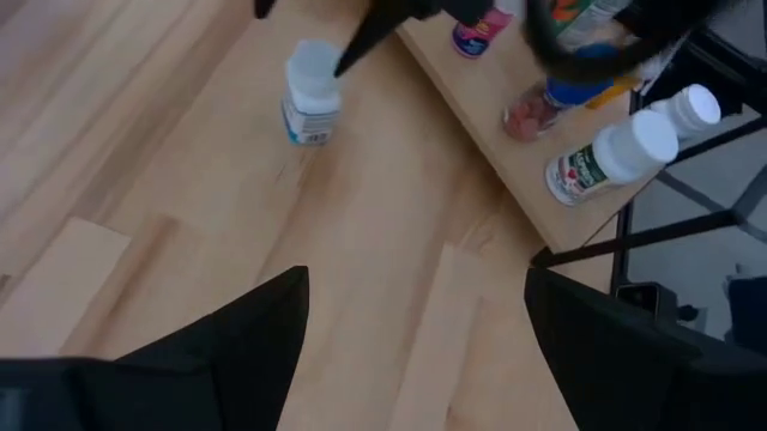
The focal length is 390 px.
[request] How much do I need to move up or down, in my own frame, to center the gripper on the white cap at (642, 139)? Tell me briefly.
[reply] Looks like 1.4 centimeters up.
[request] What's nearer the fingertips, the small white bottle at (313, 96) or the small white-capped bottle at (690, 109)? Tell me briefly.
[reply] Nearer: the small white bottle
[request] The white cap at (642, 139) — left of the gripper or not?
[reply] No
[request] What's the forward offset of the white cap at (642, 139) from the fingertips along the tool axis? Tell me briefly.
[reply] 19.3 centimeters or so.
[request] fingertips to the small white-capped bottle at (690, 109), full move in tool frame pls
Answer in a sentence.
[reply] It's 25.3 centimeters right, 3.1 centimeters up and 24.9 centimeters forward.
